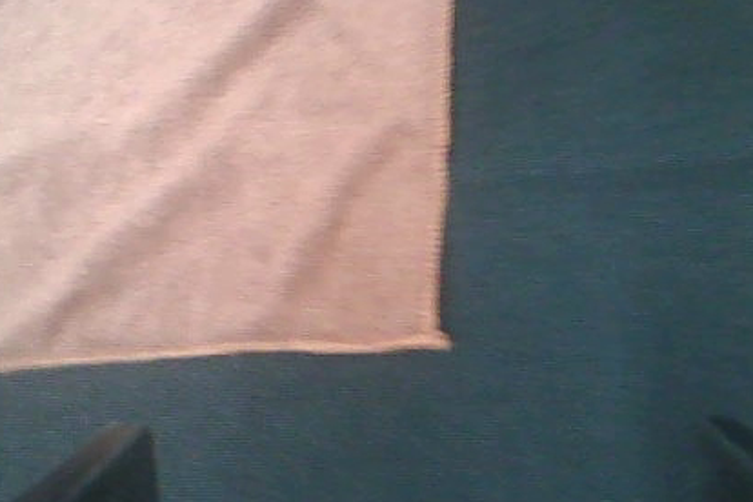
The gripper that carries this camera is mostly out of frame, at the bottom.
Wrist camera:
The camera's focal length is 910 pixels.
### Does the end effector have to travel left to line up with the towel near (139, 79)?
Yes.

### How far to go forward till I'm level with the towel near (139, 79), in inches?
12.5 in.

